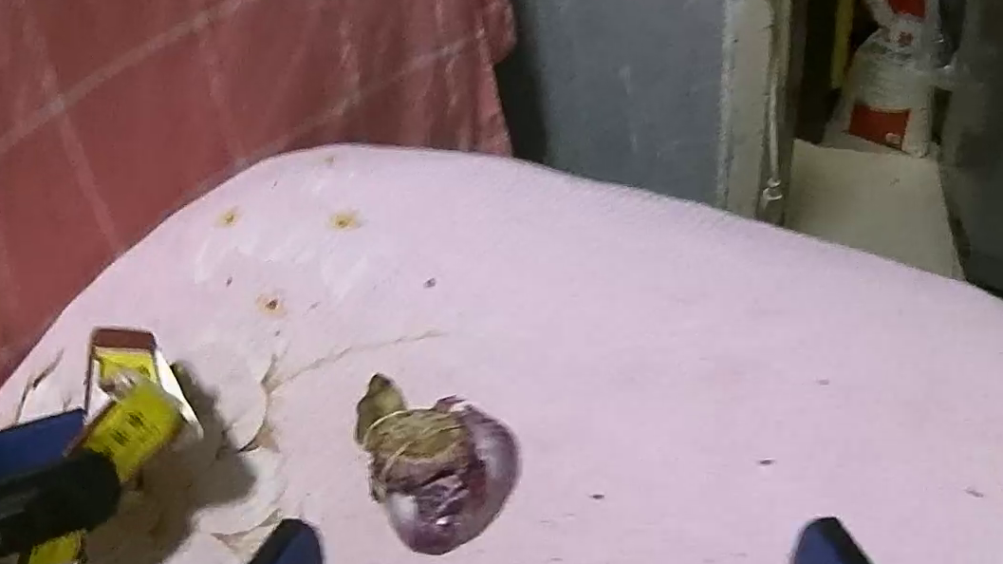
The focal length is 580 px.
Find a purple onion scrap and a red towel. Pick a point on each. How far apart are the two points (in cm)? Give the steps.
Purple onion scrap: pixel (440, 470), depth ≈ 13.7 cm
Red towel: pixel (137, 28), depth ≈ 22.2 cm
Difference in the image plane ≈ 29.6 cm
Depth difference = 22.2 - 13.7 = 8.5 cm
Total distance = √(difference in the image plane² + depth difference²) = √(29.6² + 8.5²) = 30.8 cm
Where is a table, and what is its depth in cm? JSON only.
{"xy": [753, 350], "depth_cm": 16.3}
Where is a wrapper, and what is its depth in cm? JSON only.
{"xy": [132, 426], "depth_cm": 11.8}
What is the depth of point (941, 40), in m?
0.974
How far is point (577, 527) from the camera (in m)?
0.135
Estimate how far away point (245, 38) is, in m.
0.288
